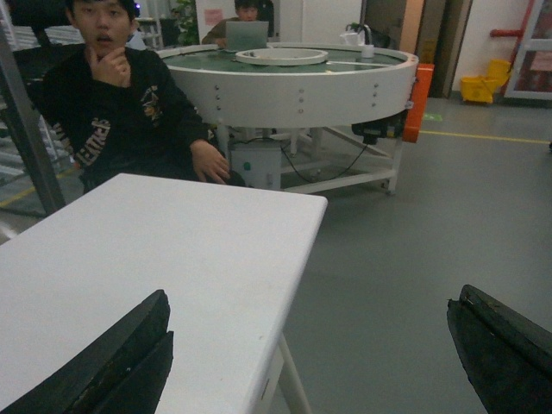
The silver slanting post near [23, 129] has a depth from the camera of 923 millimeters.
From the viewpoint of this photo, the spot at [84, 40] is 1084 millimeters away.
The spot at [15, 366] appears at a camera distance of 373 millimeters.
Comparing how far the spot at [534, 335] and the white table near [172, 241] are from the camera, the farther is the white table near [172, 241].
